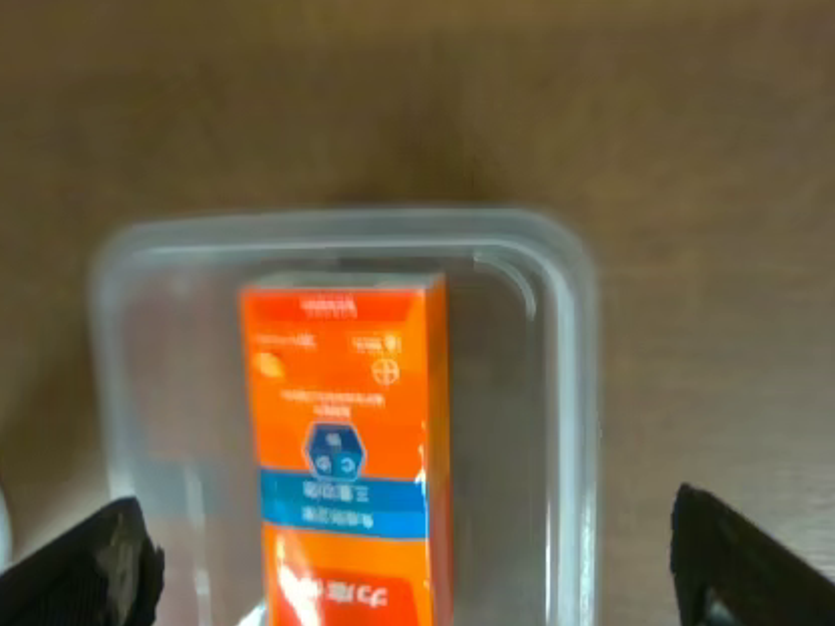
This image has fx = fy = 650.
Determine whether the gripper is lined up with the container located at (177, 265) to a tolerance of 2 inches. Answer yes or no.
Answer: no
Does the direction the gripper faces take it within 0.8 inches of the box located at (342, 330)? Answer yes or no.
Answer: no
From the tips of the fingers, how far forward along the approach axis is the box located at (342, 330) in inches? A rough figure will do. Spell it out.
Answer: five inches
